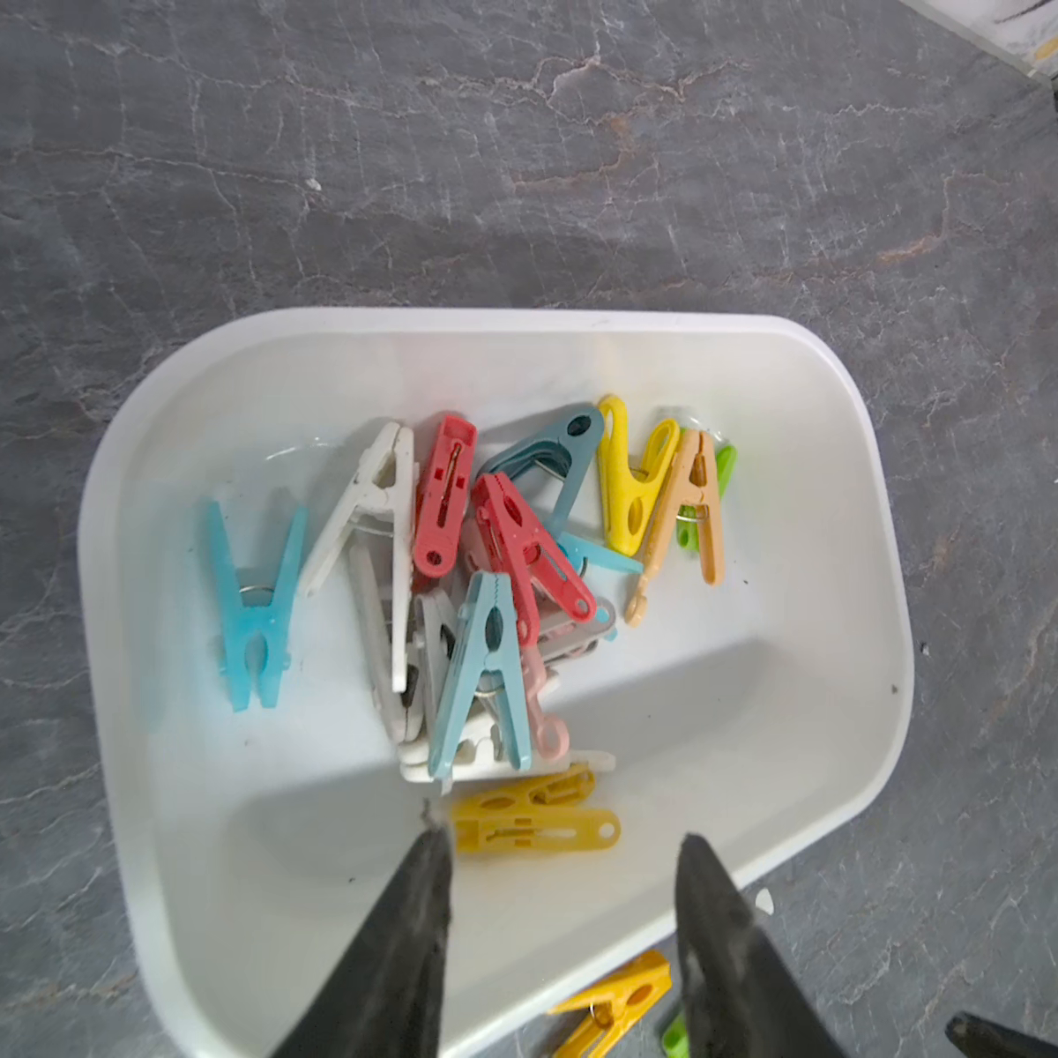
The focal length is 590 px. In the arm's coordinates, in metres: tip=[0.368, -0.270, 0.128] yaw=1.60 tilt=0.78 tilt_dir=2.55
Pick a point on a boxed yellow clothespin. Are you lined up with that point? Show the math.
Boxed yellow clothespin: pixel (532, 822)
Going straight down, the gripper lands at: (393, 742)
Error right in the image ≈ 0.043 m
Error up in the image ≈ -0.026 m
Image right, in the arm's axes = (cos(yaw), sin(yaw)) = (cos(1.60), sin(1.60)) = (-0.029, 1.000)
Image up, in the arm's axes = (-sin(yaw), cos(yaw)) = (-1.000, -0.029)
Move = error right × image right + error up × image up = 0.043 × (-0.029, 1.000) + (-0.026) × (-1.000, -0.029) = (0.025, 0.044) m
Target = tip + move = (0.368, -0.270) + (0.025, 0.044) = (0.393, -0.226) m
Length of the move = √(0.025² + 0.044²) = 0.051 m
Lined up (within 0.02 m)? 0.051 ≥ 0.02, so no
